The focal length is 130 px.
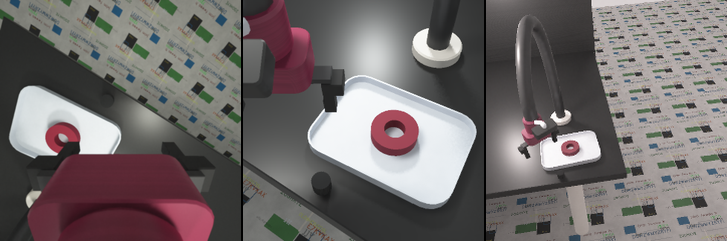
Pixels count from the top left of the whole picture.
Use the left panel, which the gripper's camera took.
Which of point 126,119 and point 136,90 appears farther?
point 136,90

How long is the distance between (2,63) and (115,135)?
0.270 m

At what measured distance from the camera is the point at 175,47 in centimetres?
102.5

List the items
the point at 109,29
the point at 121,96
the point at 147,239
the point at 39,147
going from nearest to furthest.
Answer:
the point at 147,239 < the point at 121,96 < the point at 39,147 < the point at 109,29

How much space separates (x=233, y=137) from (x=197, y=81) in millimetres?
696

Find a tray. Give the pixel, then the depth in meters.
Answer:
(54, 111), 0.276 meters

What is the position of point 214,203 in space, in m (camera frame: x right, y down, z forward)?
(0.256, 0.225, 0.342)

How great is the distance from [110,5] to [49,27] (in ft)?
1.683

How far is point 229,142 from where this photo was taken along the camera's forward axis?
126.4 centimetres

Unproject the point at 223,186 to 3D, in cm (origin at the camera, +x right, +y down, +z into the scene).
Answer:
(26.2, 16.9, 32.3)

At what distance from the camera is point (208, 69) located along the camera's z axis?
1.067m

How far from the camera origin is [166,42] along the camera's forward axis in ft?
3.340

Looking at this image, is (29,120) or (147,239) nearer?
(147,239)

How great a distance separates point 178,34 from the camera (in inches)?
39.25

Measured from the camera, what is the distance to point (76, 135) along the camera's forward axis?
275 mm

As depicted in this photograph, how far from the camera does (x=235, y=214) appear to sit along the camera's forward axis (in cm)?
35.1

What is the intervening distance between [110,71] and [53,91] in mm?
916

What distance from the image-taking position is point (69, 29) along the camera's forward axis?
1.016 metres
